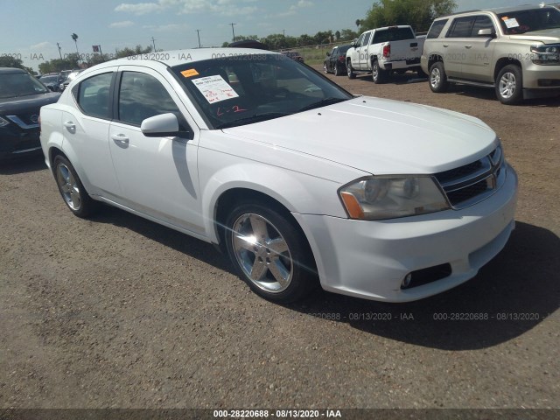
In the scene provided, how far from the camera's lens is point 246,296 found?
3.31 metres

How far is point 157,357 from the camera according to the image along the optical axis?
2764 millimetres

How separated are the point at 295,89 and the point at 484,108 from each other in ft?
21.8

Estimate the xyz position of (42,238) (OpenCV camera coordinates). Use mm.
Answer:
(-2500, 299, 4777)

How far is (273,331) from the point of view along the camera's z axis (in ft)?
9.45

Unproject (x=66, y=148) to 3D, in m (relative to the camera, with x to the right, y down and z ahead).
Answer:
(-2.18, -0.63, 4.64)

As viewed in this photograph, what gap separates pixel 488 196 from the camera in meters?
2.76

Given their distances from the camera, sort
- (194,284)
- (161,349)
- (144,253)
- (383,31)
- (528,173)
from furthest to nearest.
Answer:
(383,31) → (528,173) → (144,253) → (194,284) → (161,349)

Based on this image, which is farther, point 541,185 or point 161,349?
point 541,185

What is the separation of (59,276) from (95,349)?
1.26 meters

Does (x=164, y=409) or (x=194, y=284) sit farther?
(x=194, y=284)

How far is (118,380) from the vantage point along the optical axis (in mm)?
2604

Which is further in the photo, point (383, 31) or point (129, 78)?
point (383, 31)

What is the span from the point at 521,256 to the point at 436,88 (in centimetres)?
959

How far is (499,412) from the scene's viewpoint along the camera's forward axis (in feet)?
6.89

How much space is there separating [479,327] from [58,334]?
2733 mm

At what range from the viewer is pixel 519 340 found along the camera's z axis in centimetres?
255

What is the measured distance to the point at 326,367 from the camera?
99.1 inches

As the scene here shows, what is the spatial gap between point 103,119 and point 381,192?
281 cm

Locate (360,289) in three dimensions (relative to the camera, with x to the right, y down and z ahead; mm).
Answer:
(462, 457, 2619)

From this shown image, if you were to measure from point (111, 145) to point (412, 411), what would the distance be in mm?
3156

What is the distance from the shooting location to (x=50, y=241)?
4.65 m

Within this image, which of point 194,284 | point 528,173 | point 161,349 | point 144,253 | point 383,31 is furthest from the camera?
point 383,31
